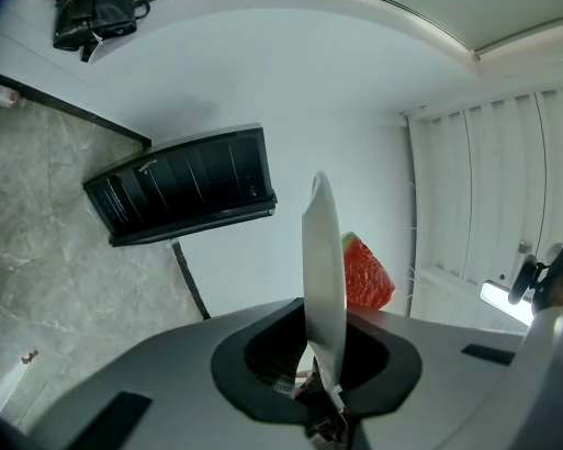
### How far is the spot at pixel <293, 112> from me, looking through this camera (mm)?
Depth: 1291 mm.

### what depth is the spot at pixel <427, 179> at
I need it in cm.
Estimated at 142.1 cm.

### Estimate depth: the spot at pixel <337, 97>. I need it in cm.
Around 105.6 cm.

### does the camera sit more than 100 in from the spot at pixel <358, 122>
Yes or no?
No.

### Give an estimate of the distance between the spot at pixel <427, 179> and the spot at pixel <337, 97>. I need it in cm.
The distance is about 139.7 cm.

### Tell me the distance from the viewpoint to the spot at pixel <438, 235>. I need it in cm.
Approximately 148.0 cm.

